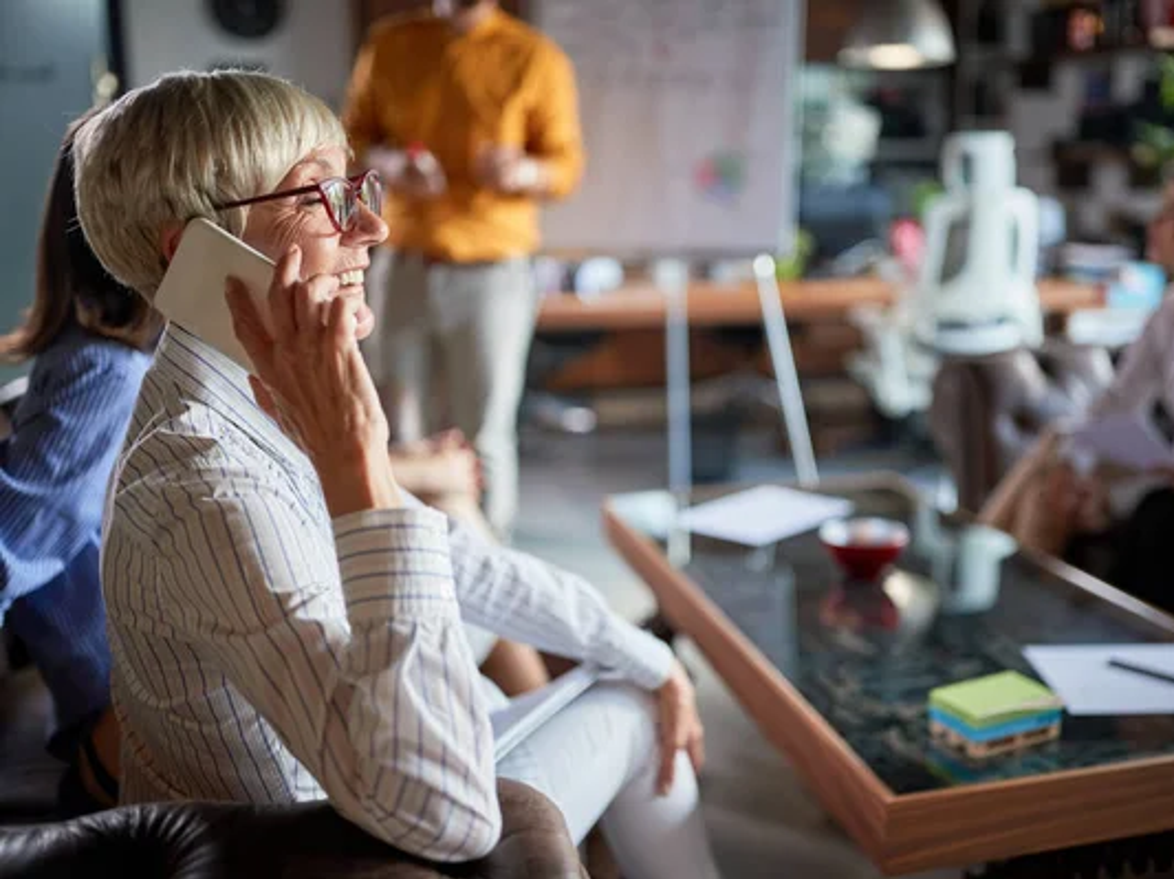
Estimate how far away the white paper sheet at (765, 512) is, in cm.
243.6
